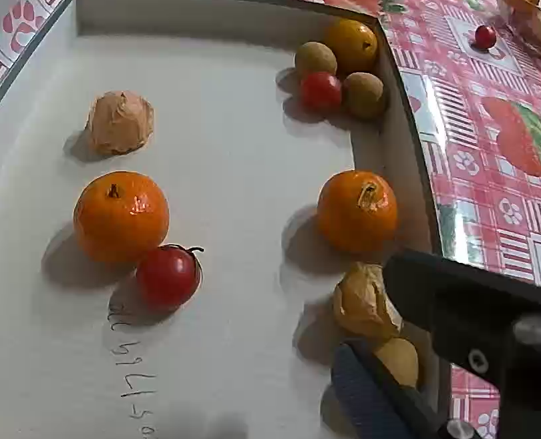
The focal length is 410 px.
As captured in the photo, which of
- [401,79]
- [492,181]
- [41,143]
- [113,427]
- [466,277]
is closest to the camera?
[466,277]

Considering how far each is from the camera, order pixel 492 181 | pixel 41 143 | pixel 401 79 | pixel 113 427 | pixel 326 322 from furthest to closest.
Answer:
1. pixel 492 181
2. pixel 401 79
3. pixel 41 143
4. pixel 326 322
5. pixel 113 427

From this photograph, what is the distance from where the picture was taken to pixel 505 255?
0.202 m

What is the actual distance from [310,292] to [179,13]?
19.6 centimetres

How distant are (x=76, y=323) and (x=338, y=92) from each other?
0.176 meters

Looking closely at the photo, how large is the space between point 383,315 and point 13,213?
16.6cm

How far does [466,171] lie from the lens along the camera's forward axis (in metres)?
0.229

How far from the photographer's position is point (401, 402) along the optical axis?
0.272 ft

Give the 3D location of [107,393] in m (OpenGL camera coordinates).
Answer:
(-0.057, -0.065, -0.133)

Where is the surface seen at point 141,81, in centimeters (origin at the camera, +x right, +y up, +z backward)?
(-7.3, 8.3, -22.4)

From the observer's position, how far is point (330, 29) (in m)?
0.238

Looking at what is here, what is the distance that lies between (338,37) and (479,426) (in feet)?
0.723

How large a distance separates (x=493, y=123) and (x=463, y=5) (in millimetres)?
202

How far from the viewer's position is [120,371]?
13.8 cm

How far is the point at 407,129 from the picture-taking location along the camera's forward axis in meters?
0.195

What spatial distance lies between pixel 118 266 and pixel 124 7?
0.603 feet

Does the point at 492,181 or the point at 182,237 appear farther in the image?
the point at 492,181

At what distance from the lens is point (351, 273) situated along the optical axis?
0.508ft

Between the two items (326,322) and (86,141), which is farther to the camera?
(86,141)

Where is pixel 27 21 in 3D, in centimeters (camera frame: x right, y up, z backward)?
(-15.6, 14.0, -22.0)

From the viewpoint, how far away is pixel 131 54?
0.237 metres

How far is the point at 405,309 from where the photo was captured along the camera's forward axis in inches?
3.70

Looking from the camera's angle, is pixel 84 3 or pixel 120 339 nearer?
pixel 120 339
